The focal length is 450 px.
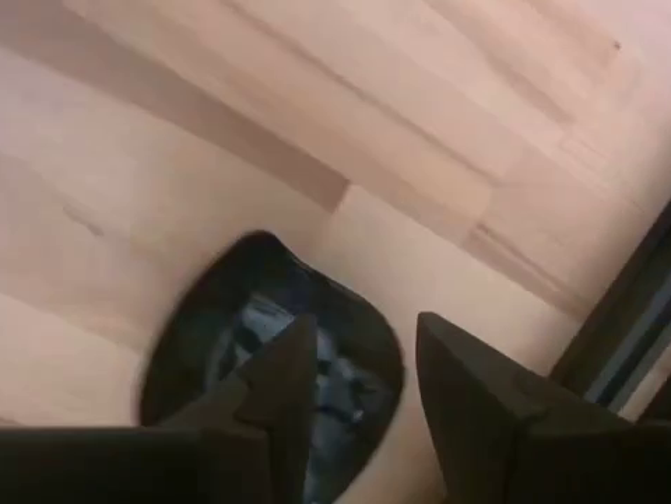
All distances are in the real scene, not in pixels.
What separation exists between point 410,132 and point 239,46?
6.4 cm

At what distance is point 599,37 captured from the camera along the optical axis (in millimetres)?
163

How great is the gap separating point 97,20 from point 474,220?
0.469 ft

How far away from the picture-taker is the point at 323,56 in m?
0.15

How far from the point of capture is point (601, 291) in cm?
18.5

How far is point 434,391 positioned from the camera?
3.64 inches

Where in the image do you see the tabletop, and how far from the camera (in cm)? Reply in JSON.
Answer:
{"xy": [51, 182], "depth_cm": 14.6}

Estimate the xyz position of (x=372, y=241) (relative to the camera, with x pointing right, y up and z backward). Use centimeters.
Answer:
(1.3, 0.4, -16.6)

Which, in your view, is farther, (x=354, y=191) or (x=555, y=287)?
(x=555, y=287)

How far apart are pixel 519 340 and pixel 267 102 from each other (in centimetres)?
13.4

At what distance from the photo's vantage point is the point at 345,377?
6.24 inches

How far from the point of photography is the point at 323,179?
0.16 m

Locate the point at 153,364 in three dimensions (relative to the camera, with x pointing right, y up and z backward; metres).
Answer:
(-0.063, -0.039, -0.154)

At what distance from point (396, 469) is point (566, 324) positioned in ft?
0.30

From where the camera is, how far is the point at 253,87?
0.15m

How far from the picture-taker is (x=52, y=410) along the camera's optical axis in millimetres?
162

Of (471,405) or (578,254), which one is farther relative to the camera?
(578,254)

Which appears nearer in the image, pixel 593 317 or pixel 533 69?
pixel 533 69
